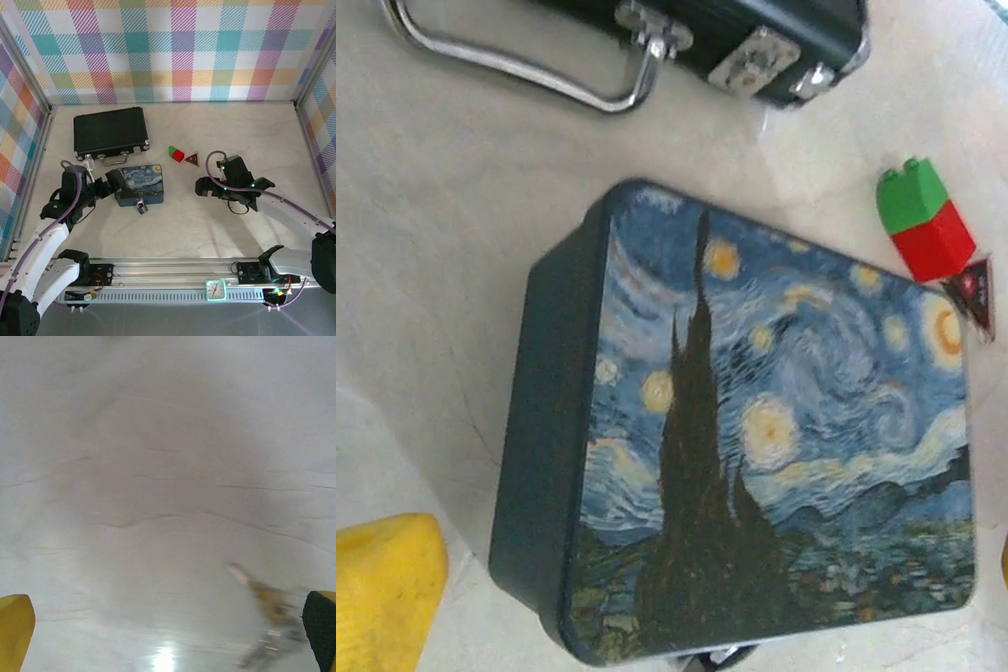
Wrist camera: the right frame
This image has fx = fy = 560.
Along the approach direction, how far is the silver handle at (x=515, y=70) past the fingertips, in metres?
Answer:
About 0.169 metres
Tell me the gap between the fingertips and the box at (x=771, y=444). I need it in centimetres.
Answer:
About 8.0 centimetres
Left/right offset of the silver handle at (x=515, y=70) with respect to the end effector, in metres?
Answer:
0.079 metres to the left
